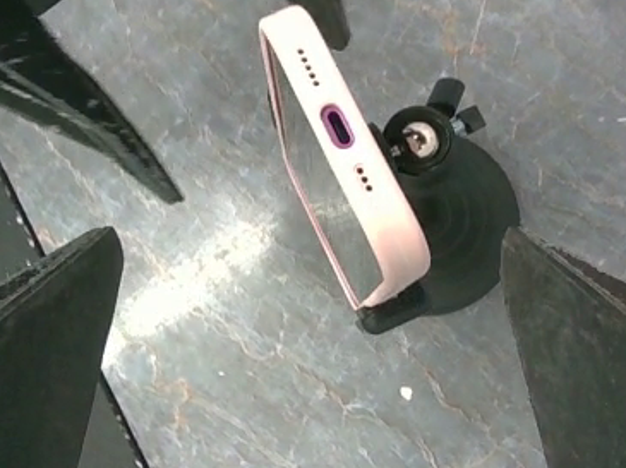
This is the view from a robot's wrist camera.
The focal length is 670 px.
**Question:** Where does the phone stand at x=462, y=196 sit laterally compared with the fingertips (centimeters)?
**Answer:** right by 9

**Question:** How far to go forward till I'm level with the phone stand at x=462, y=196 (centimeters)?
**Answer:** 16

